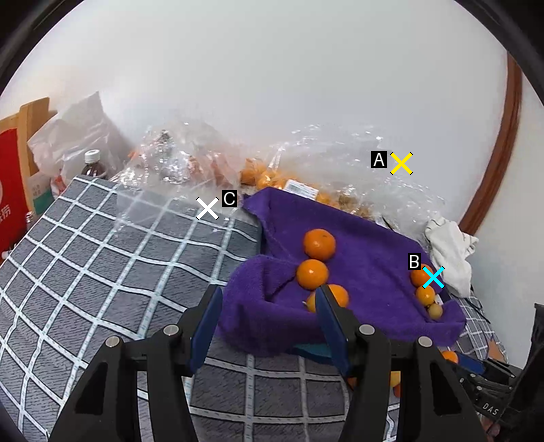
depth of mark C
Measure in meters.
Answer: approx. 0.265m
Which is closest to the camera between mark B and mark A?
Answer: mark B
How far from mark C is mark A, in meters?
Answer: approx. 0.475m
